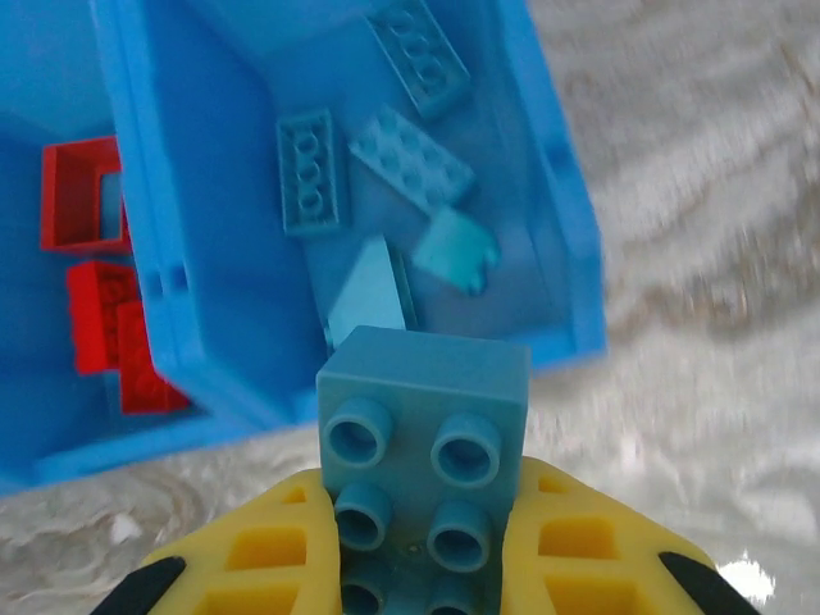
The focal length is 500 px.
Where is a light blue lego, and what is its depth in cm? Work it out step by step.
Location: (423, 410)
Opposite edges: (323, 470), (519, 470)
Size in pixels = 519 − 323 = 196 px
Actual size ≈ 3.0 cm
Depth = focal length × actual size ÷ size in pixels = 500 × 3.0 ÷ 196 = 7.7 cm
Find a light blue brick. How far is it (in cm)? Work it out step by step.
Location: (428, 176)
Opposite edges: (367, 126), (460, 200)
Size in pixels = √((460 − 367)² + (200 − 126)²) = 119 px
Actual size ≈ 6.6 cm
Depth = focal length × actual size ÷ size in pixels = 500 × 6.6 ÷ 119 = 27.7 cm
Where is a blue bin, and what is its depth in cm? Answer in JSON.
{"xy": [203, 73], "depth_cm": 23.5}
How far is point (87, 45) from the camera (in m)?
0.26
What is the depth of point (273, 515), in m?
0.07
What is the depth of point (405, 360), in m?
0.08
